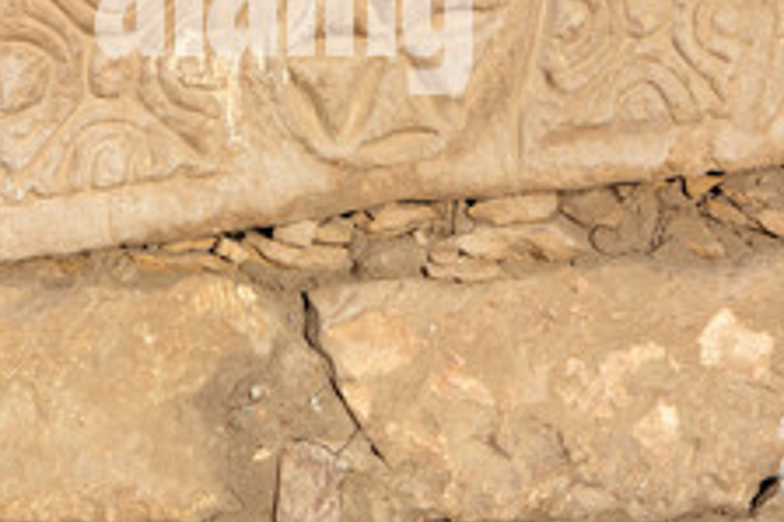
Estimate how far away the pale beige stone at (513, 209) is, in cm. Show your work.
Edge pixels: (468, 215), (558, 205)
Real size ~ 13.0 cm
Size in the image = sqrt((558 - 468)**2 + (215 - 205)**2) = 91 px
Focal length ~ 1950 px
Distance = focal length * real size / size in the image = 1950 * 13.0 / 91 = 278.6 cm
